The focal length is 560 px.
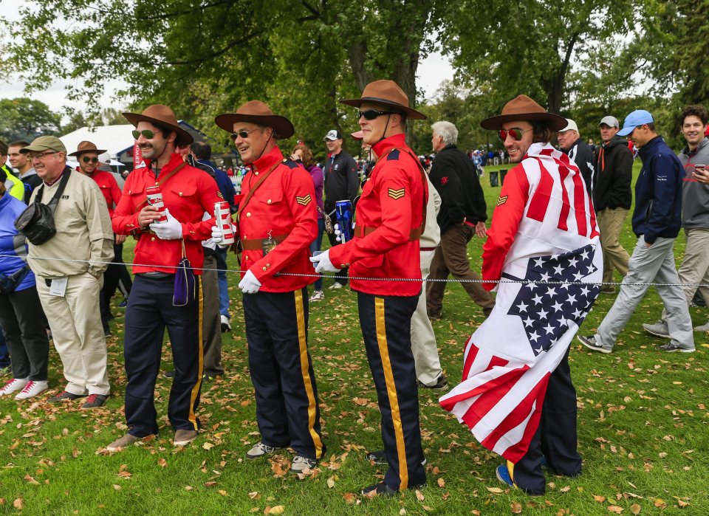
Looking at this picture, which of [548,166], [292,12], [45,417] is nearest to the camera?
[548,166]

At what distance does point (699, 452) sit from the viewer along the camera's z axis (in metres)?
3.91

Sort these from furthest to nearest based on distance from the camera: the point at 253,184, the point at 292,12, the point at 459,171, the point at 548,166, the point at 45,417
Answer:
the point at 292,12, the point at 459,171, the point at 45,417, the point at 253,184, the point at 548,166

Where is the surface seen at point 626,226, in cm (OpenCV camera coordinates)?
(702, -82, 1433)

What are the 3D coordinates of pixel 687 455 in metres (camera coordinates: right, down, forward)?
(2.33, 1.38, 3.88)

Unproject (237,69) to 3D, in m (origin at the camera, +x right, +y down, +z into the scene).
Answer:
(-3.22, -5.20, 15.27)

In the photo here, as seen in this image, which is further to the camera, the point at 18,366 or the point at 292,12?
the point at 292,12

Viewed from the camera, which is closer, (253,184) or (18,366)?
(253,184)

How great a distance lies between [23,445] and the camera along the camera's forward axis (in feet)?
15.1

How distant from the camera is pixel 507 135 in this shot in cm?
346

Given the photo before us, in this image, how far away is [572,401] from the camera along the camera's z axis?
139 inches

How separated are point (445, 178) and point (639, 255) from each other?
7.63ft

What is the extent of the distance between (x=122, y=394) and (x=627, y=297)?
5303mm

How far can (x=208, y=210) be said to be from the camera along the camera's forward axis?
14.4 feet

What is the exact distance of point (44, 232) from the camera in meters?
4.98

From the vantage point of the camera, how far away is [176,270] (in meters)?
4.23

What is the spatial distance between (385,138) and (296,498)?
2401 millimetres

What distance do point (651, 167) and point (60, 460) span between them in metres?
6.01

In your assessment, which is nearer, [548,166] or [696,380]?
[548,166]

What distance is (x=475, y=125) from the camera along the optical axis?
56469 mm

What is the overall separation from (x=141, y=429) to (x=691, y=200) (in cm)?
607

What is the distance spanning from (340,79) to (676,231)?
16.7 m

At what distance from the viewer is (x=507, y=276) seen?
11.2 ft
